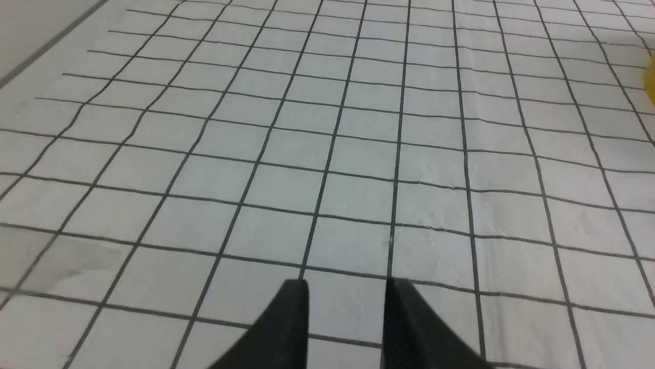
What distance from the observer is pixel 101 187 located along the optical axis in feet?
0.968

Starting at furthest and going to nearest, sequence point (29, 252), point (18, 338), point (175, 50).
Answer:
point (175, 50) > point (29, 252) > point (18, 338)

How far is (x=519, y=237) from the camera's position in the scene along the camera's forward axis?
282 mm

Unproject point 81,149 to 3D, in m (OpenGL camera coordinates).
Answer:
(-0.173, 0.028, -0.321)

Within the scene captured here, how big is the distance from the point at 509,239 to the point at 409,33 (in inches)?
10.66

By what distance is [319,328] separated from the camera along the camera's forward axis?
0.232 metres

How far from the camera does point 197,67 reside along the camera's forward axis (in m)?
0.406

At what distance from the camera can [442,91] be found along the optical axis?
1.296 feet

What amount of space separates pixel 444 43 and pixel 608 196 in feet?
0.726

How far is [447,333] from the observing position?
88mm

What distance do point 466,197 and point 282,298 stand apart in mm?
226

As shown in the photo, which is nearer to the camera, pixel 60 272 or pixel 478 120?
pixel 60 272

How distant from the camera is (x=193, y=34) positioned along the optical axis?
449 millimetres

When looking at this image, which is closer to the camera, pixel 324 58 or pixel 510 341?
pixel 510 341

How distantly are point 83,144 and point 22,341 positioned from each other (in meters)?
0.150

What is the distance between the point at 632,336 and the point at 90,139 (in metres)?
0.355

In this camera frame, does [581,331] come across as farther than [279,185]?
No

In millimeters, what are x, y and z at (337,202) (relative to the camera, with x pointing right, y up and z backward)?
(4, -8, -295)

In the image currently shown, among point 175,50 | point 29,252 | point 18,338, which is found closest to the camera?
point 18,338

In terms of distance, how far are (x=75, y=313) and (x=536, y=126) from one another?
0.338 metres

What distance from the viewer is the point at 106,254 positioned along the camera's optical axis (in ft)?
0.846

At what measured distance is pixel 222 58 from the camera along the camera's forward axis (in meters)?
0.419

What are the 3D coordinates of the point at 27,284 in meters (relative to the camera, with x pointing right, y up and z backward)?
(-0.158, -0.049, -0.241)
